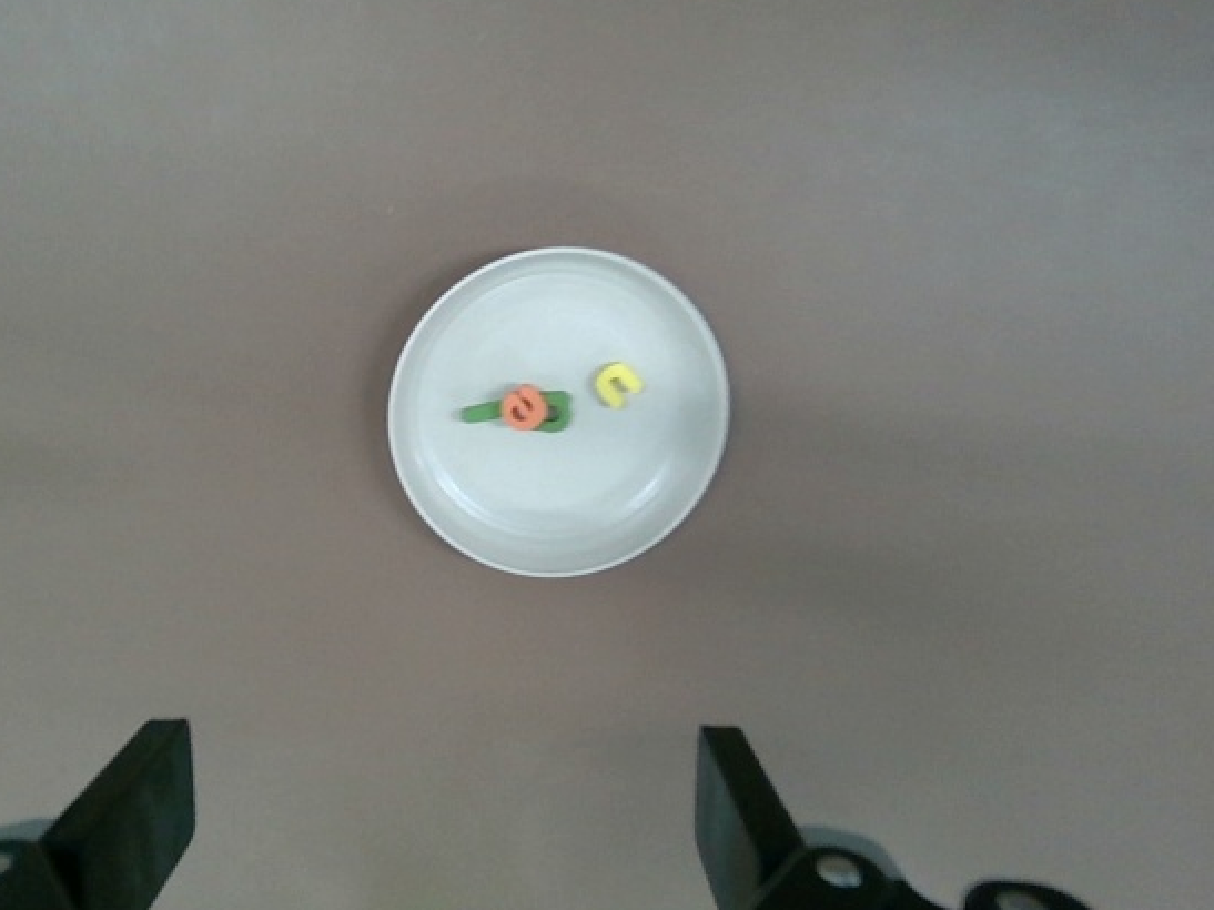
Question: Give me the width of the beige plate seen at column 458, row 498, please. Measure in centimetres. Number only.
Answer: 20.3

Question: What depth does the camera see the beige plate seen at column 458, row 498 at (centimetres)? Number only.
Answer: 52.9

